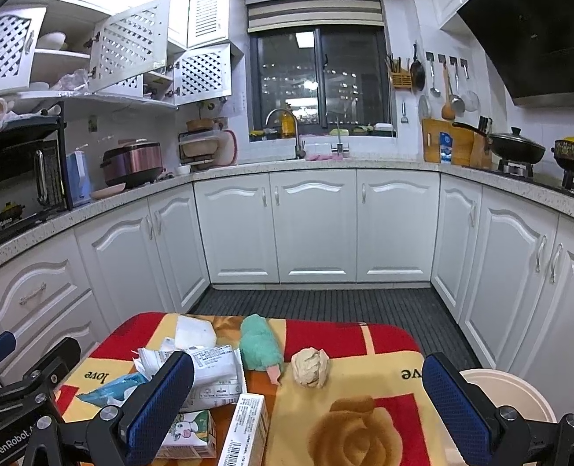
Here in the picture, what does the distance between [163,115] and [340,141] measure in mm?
1315

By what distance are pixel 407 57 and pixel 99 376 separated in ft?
7.45

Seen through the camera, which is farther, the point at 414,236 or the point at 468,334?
the point at 414,236

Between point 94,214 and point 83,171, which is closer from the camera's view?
point 94,214

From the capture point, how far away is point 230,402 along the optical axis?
279 mm

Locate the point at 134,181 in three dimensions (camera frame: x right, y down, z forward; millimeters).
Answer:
(-750, -280, 1178)

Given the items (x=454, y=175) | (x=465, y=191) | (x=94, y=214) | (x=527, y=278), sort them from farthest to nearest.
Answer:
(x=454, y=175)
(x=465, y=191)
(x=94, y=214)
(x=527, y=278)

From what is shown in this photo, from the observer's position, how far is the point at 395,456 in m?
0.20

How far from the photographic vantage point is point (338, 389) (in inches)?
12.02

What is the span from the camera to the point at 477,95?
4.357ft

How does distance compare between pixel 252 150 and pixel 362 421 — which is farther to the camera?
pixel 252 150

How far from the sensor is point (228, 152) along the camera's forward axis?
200.4 cm

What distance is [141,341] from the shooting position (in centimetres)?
43.3

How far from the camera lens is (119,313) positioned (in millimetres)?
862

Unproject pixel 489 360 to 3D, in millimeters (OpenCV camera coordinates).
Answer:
(756, 441, 715)

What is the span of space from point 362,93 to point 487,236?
1.55 m

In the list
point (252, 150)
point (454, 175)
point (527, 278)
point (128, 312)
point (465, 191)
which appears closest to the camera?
point (527, 278)

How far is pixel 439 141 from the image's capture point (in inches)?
56.31

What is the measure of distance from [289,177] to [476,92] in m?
1.43

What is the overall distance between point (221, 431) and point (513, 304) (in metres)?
0.91

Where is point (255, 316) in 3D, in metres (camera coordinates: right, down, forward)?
(-0.054, 0.138, 0.435)

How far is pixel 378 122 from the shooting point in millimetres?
1919

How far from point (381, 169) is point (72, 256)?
1418 mm
